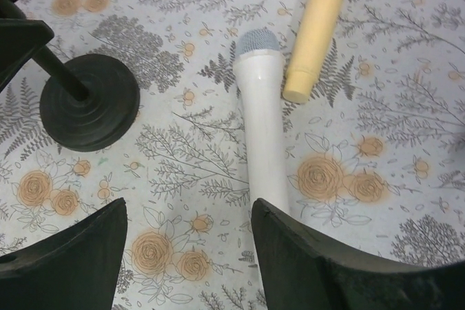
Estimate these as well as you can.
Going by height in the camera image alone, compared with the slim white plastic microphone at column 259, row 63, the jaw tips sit lower.
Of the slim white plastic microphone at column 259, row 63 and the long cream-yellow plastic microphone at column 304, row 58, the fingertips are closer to the slim white plastic microphone.
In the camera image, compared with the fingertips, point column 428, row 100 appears higher.
